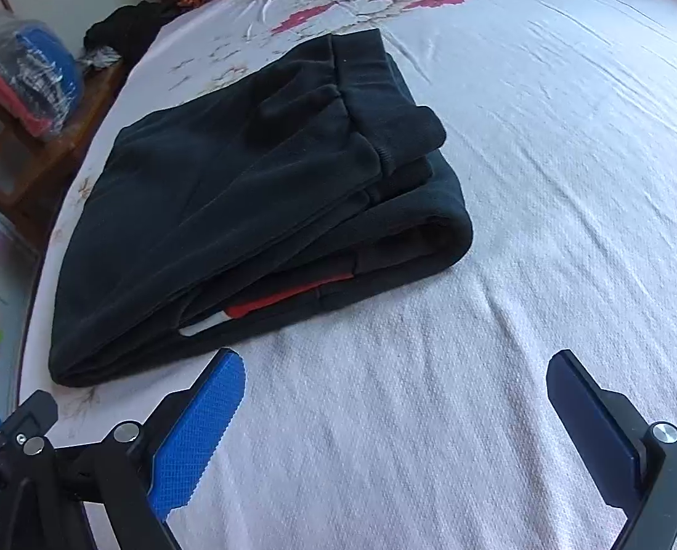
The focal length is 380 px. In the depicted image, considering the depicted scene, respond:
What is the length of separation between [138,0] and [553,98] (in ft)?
6.035

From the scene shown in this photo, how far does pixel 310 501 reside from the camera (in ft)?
0.493

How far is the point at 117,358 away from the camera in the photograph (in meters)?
0.204

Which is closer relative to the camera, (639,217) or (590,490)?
(590,490)

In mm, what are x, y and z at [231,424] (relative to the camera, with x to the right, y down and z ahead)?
(-57, 76, 181)

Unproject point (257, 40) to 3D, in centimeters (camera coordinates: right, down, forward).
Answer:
(-14.0, -35.7, 50.5)

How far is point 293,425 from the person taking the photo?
172 mm

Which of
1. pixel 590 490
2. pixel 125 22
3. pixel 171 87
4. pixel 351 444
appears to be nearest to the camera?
pixel 590 490

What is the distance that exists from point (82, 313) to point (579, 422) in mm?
265

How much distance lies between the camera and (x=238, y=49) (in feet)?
1.668

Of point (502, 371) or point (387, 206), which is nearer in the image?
point (502, 371)

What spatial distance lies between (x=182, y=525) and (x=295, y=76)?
0.277m

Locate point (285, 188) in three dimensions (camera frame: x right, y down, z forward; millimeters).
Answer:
(-25, -39, 170)

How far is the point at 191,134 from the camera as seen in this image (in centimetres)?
27.8

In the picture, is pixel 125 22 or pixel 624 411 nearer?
pixel 624 411

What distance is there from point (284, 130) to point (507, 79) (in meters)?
0.192

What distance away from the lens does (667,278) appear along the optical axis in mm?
141

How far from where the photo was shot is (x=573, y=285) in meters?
0.159

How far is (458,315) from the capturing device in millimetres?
173

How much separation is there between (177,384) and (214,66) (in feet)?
1.600

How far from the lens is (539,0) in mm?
349

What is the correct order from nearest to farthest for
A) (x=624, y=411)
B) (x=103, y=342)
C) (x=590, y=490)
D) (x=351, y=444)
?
(x=624, y=411) < (x=590, y=490) < (x=351, y=444) < (x=103, y=342)

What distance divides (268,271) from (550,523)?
0.548 feet
